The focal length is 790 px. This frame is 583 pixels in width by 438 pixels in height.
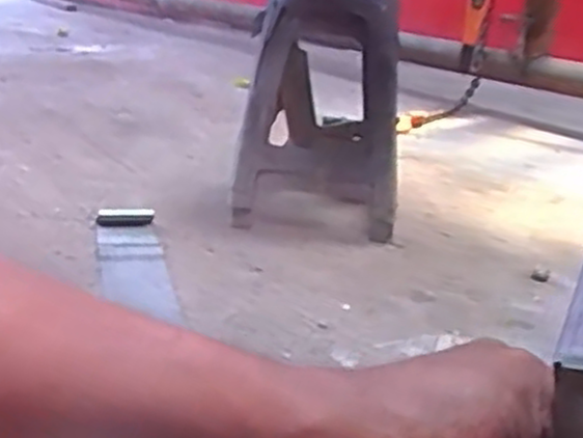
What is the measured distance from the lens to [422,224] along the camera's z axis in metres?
1.721

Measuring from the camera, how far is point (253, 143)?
156.6 cm

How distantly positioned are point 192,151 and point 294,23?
2.183 ft

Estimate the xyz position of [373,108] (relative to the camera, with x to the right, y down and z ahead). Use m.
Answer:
(0.171, -0.230, 1.656)

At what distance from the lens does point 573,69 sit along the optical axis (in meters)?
2.438

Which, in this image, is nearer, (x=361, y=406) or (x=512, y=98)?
(x=361, y=406)

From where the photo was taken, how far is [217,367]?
0.977ft

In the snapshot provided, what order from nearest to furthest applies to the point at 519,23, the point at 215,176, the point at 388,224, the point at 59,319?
the point at 59,319 < the point at 388,224 < the point at 215,176 < the point at 519,23

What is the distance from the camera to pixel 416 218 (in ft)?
5.767

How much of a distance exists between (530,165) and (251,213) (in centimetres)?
88.4

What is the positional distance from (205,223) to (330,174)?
0.320 meters

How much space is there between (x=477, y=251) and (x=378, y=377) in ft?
4.396

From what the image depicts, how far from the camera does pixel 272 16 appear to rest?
1550 millimetres

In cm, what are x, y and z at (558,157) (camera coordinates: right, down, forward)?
(72.3, -16.9, 219.9)

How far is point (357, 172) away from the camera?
1.578 metres

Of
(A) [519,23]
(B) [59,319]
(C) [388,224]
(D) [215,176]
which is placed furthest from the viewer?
(A) [519,23]

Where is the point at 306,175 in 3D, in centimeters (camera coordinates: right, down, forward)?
(3.0, -8.8, 161.5)

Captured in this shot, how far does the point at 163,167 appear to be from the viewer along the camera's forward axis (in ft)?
6.471

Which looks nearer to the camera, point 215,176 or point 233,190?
point 233,190

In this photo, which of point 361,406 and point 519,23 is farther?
point 519,23

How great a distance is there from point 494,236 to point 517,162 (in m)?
0.584

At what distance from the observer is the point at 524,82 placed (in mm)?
2618
